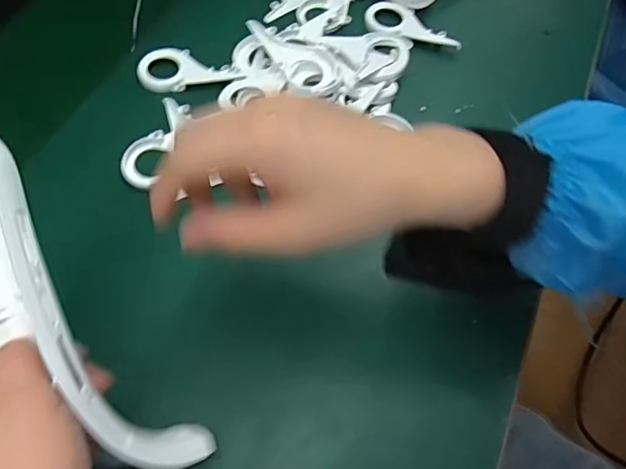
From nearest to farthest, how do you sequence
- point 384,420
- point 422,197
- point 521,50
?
point 422,197 → point 384,420 → point 521,50

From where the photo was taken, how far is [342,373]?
1.104ft

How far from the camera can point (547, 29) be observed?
0.496 metres

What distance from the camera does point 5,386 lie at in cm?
21.5

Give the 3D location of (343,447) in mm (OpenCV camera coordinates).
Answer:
(19, 131, 325)

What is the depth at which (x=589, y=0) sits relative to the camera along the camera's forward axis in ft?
1.656

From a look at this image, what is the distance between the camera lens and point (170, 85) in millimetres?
434

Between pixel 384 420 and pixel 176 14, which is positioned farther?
pixel 176 14

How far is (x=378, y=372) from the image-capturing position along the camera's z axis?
332mm

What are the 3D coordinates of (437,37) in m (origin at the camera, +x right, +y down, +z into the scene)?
(0.115, -0.182, 0.462)

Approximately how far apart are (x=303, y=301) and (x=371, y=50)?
0.232 metres

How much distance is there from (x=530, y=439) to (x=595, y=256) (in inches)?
12.18

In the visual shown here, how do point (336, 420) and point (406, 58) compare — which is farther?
point (406, 58)

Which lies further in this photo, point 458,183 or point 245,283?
point 245,283

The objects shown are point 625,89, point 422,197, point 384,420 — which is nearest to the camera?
point 422,197

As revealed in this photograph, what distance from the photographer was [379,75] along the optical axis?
42.3 centimetres

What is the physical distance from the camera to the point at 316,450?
32.6cm

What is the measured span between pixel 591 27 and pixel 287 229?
1.446ft

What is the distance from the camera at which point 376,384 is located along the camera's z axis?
0.331m

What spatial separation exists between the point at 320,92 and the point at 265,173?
22.0 centimetres

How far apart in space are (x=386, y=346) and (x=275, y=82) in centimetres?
23.1

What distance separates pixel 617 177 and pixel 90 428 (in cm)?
26.4

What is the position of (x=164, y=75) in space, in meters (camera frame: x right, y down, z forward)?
(-0.128, -0.137, 0.436)
